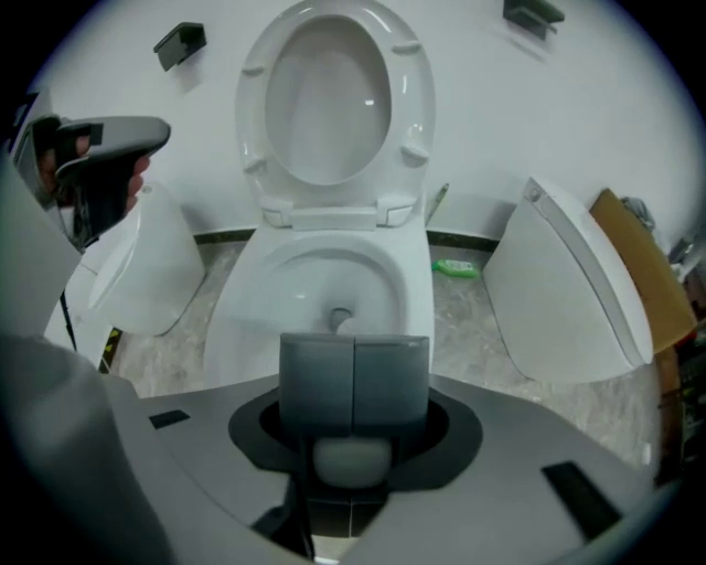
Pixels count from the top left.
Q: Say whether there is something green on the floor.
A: Yes, a bright green item lies on the floor to the right of the central toilet.
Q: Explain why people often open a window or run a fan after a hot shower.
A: It lets the moist air escape, which helps prevent damp and mould.
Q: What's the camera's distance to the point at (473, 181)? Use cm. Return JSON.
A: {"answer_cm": 51.8}
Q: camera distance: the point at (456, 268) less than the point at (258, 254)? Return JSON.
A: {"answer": false}
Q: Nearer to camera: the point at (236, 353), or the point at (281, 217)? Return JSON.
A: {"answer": "point at (236, 353)"}
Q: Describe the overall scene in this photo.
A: A wide-angle view looks down at a white toilet against a white wall, with other white fixtures standing to its left and right on a grey, stone-patterned floor. Grey gripper parts fill the bottom of the view, and a hand holds a grey and black device at the left. Brown, cardboard-like material leans at the far right.
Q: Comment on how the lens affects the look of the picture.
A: The picture has strong fisheye distortion, with dark, rounded corners.
